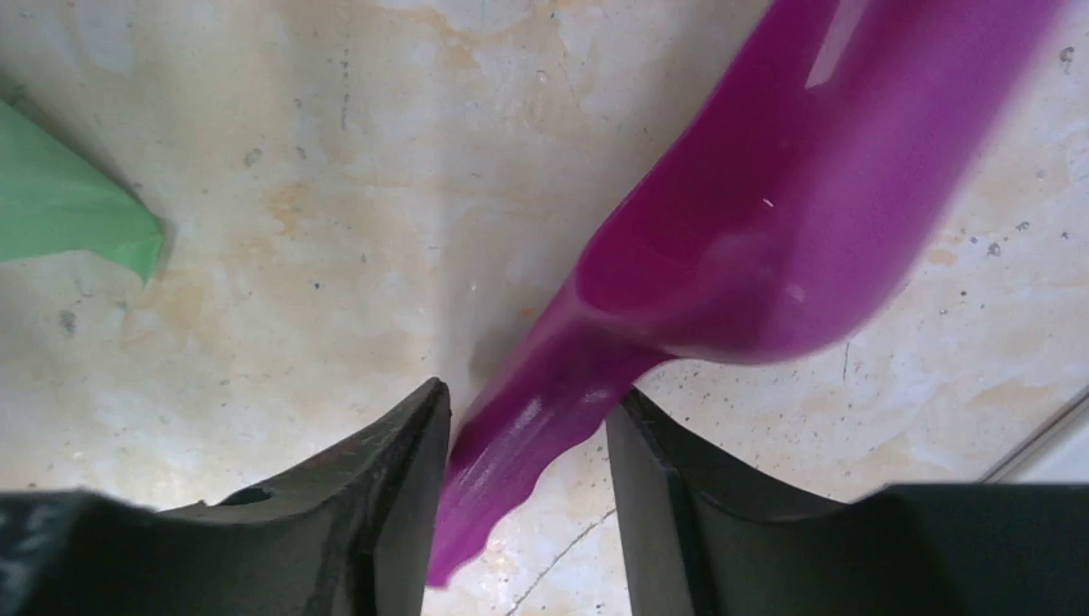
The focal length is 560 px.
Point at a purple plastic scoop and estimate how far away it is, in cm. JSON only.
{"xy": [746, 257], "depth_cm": 13.3}
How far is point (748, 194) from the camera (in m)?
0.128
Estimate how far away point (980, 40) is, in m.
0.115
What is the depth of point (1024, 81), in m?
0.120
